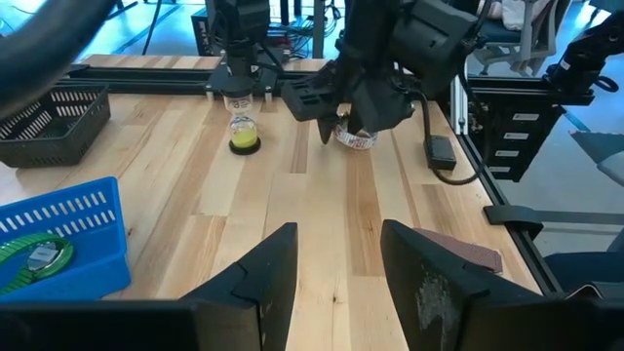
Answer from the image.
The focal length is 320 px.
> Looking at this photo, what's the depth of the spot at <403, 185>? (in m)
About 0.41 metres.
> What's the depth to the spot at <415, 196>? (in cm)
About 39 centimetres.
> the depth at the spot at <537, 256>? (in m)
About 0.33 metres.
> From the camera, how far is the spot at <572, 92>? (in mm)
About 567 millimetres.
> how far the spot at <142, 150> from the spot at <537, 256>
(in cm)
About 51 centimetres.
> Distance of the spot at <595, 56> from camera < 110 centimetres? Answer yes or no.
Yes.
